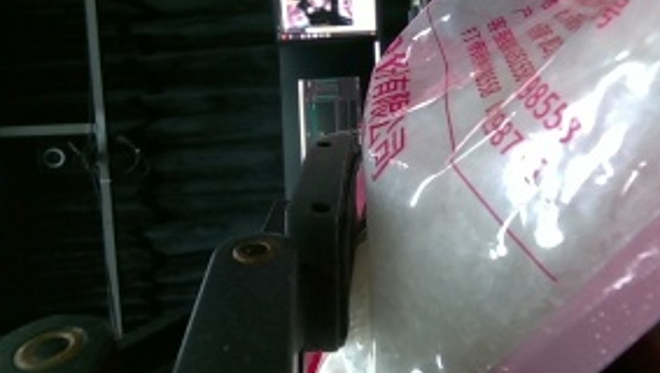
### Can you tell how far the spot at pixel (59, 115) is from the camera? Answer in a sentence.
The spot at pixel (59, 115) lies at roughly 2.00 meters from the camera.

### distance from camera to the spot at pixel (206, 3)? Answer in a sentence.
The range from the camera to the spot at pixel (206, 3) is 1.86 meters.

### Under 1.1 meters from the camera, the spot at pixel (169, 185)? True or false?
false

### Tell me the distance from the viewpoint to the spot at pixel (92, 101). Answer in a sentence.
Measured from the camera, the spot at pixel (92, 101) is 1.97 meters away.

### What's the straight distance from the spot at pixel (15, 166) over to the spot at pixel (47, 113)? Answer in a sentence.
The Euclidean distance from the spot at pixel (15, 166) to the spot at pixel (47, 113) measures 0.25 meters.

### How far back from the lens is the spot at pixel (15, 166)? Answer in a sentence.
The spot at pixel (15, 166) lies at roughly 2.06 meters from the camera.

